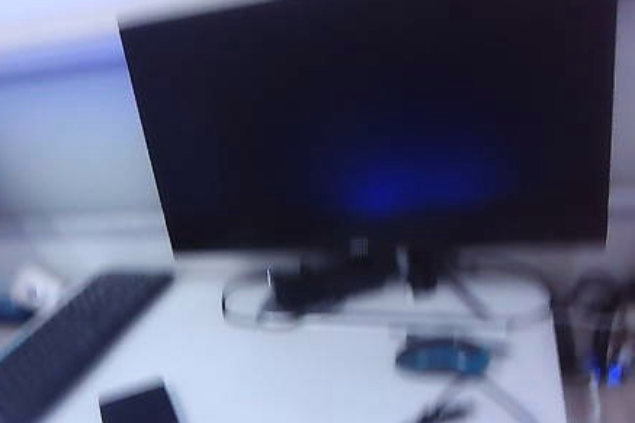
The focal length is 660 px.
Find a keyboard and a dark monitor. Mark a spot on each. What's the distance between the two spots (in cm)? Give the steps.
Keyboard: pixel (5, 400), depth: about 80.2 cm
Dark monitor: pixel (422, 109), depth: about 72.9 cm
Difference in the image plane: about 58.6 cm
Depth difference = 80.2 - 72.9 = 7.3 cm
Straight-line distance = sqrt(difference in the image plane^2 + depth difference^2) = sqrt(58.6^2 + 7.3^2) = 59.1 cm
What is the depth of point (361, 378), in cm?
74.3
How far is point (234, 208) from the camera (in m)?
0.877
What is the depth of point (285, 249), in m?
0.878
